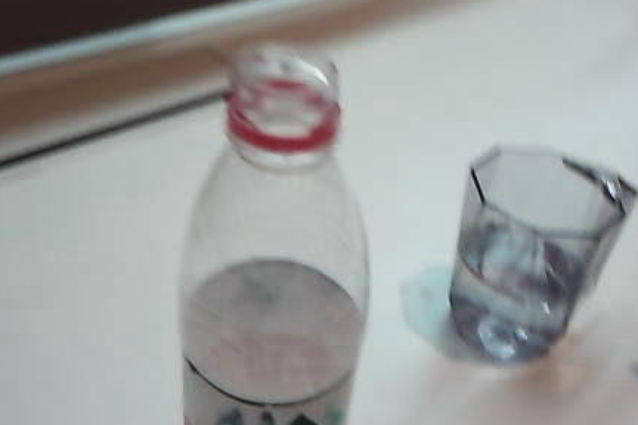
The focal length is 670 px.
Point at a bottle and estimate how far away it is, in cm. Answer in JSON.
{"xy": [275, 272], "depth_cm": 19.2}
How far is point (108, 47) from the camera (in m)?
0.681
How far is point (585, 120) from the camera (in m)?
0.649
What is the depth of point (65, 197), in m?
0.484
